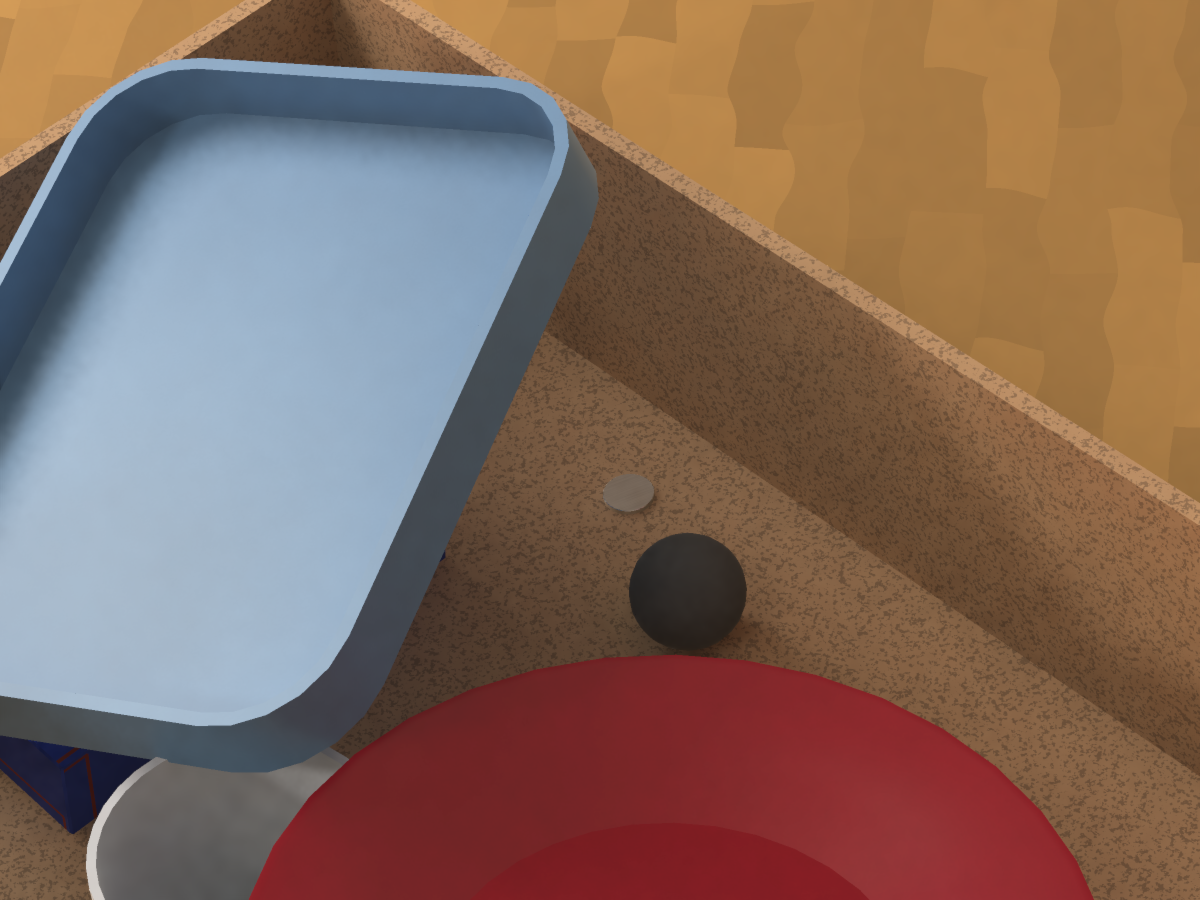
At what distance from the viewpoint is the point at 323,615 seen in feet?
4.462

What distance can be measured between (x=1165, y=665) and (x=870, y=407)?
0.133m

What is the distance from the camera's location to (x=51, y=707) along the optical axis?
53.12 inches

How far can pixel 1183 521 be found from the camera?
136.9 cm

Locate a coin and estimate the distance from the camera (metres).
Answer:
[628,494], 1.548 metres

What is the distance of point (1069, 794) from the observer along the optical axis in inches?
56.81

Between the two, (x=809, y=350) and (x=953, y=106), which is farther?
(x=953, y=106)

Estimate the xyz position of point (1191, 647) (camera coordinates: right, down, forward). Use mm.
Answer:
(189, 63, 1405)

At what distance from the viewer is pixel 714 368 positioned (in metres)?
1.533

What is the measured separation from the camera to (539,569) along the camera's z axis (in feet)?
5.014

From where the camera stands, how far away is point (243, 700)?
1.351 meters

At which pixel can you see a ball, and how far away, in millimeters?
(687,591), 1470 millimeters

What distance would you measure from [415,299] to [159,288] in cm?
9.9

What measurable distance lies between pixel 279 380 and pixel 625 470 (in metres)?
0.176

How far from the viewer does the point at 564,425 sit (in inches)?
62.06

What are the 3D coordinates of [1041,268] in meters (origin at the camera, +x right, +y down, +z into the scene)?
(0.162, -0.067, 1.621)

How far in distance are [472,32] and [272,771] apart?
0.457 metres

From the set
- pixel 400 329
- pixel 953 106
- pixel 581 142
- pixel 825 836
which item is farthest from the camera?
pixel 953 106

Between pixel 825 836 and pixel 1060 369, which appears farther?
pixel 1060 369
